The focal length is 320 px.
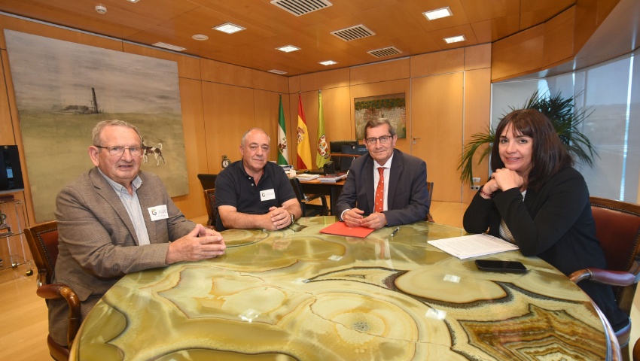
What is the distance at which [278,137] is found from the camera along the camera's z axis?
7.52 meters

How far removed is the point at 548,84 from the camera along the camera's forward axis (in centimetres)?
523

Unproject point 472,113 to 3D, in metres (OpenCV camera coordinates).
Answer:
(2.87, -1.27, 5.96)

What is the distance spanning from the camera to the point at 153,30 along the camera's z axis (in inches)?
172

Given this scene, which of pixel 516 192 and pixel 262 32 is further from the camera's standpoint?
pixel 262 32

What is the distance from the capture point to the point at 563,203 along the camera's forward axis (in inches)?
53.1

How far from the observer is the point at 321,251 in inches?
54.5

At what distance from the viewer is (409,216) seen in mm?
1841

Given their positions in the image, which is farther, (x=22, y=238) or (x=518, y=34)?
(x=518, y=34)

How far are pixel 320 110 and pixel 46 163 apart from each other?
16.1 ft

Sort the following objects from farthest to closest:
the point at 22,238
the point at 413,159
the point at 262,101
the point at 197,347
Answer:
1. the point at 262,101
2. the point at 22,238
3. the point at 413,159
4. the point at 197,347

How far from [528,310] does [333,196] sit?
2875 mm

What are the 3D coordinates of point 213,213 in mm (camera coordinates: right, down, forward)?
(-889, 273, 2648)

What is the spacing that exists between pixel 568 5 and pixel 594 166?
219cm

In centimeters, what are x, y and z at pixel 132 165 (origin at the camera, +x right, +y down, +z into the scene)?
(-95, -7, 161)

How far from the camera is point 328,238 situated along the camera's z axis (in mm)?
1579

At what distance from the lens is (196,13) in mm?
3826

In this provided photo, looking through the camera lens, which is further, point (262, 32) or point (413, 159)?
point (262, 32)

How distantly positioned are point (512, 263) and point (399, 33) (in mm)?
4641

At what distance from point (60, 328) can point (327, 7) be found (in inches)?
154

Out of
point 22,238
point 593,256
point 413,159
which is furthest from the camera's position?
point 22,238

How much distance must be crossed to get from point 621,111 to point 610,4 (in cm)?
162

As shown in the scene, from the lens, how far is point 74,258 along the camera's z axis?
135 cm
